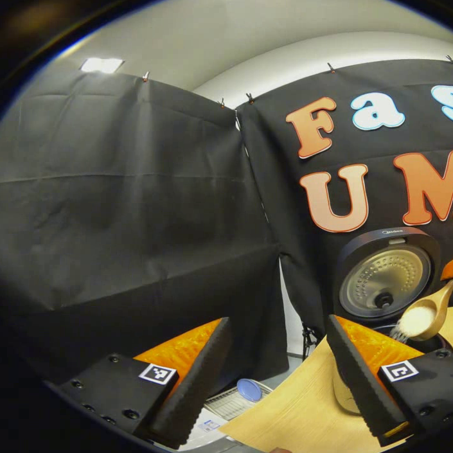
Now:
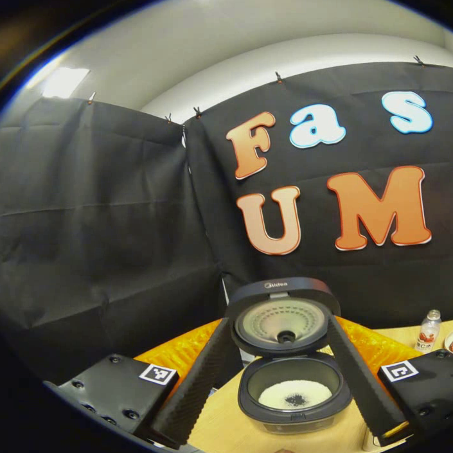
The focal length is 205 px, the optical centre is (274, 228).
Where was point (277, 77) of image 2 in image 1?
[329, 67]
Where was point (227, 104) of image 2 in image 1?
[281, 90]
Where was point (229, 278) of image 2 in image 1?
[286, 259]
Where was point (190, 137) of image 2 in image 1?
[244, 121]
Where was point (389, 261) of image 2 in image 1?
[450, 237]
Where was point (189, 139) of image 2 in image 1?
[243, 123]
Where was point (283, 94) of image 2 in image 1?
[338, 83]
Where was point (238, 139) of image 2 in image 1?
[299, 121]
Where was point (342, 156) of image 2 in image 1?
[403, 138]
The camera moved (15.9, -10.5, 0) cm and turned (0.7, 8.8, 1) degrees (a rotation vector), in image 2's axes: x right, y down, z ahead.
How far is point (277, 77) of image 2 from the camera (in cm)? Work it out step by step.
In image 1: (329, 67)
Lens distortion: too large to triangulate
Depth by eye ≈ 85.6 cm
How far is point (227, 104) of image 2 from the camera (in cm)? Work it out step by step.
In image 1: (281, 90)
Lens distortion: too large to triangulate
Depth by eye ≈ 100.5 cm
